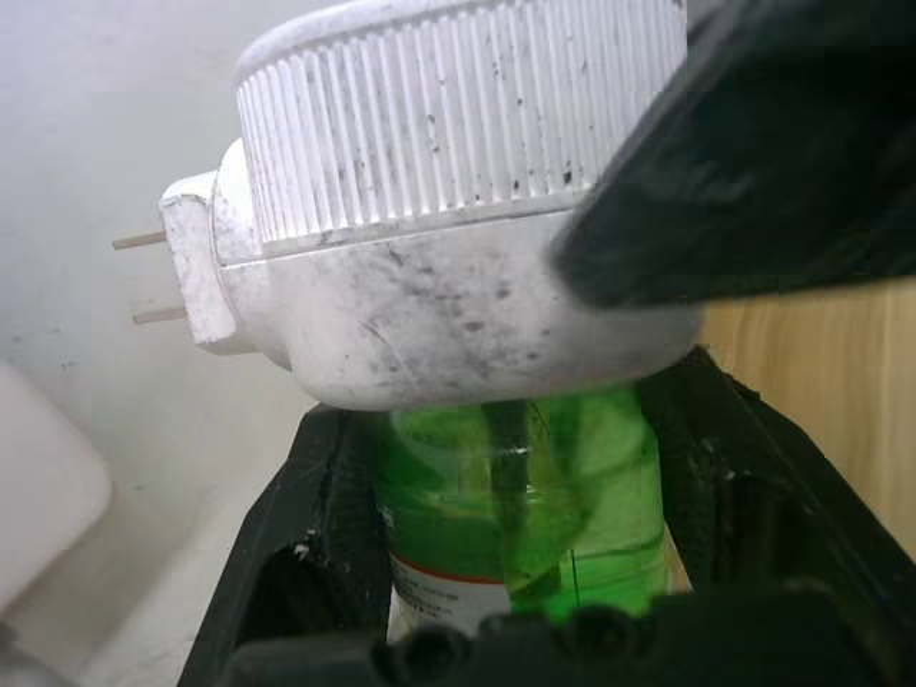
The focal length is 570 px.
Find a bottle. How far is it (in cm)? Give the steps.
Pixel: (520, 504)
Opposite edges: (386, 527), (659, 498)
Size in pixels = √((659 - 386)² + (527 - 498)²) = 275 px
Real size ≈ 3.7 cm
Distance from the camera = focal length × real size / size in pixels = 570 × 3.7 / 275 = 7.7 cm
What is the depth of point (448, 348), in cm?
5.6
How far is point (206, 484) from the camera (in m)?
0.21
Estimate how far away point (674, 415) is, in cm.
6.9
